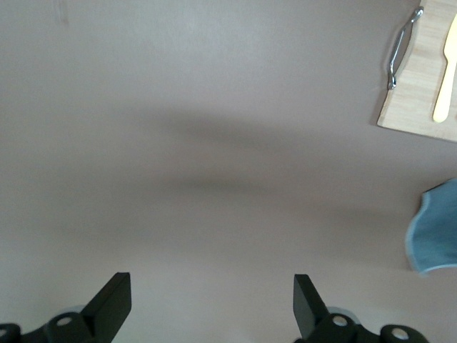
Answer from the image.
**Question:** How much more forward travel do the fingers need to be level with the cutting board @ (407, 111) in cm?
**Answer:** 30.1cm

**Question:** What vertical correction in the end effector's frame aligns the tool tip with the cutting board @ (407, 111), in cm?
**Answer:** up 14.1cm

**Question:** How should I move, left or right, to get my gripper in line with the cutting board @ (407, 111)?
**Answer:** right

